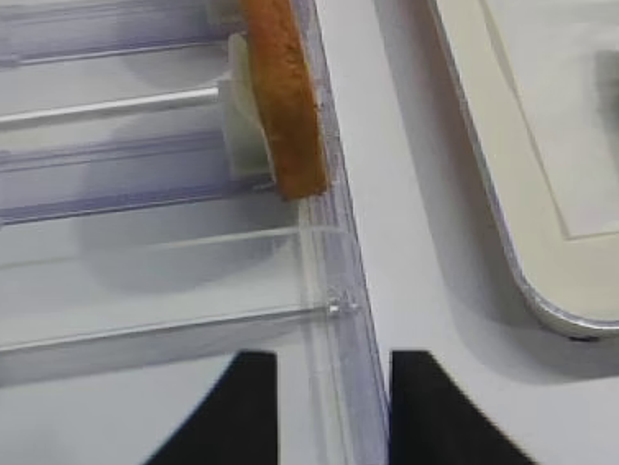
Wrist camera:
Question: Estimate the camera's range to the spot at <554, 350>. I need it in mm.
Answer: 300 millimetres.

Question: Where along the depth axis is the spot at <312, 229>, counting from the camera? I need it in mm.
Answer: 335 millimetres.

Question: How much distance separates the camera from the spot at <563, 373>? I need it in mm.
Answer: 294 millimetres.

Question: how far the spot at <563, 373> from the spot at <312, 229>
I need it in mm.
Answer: 114 millimetres.

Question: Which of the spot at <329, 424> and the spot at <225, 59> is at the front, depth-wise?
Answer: The spot at <329, 424>.

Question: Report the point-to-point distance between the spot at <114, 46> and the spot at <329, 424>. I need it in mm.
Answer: 222 millimetres.

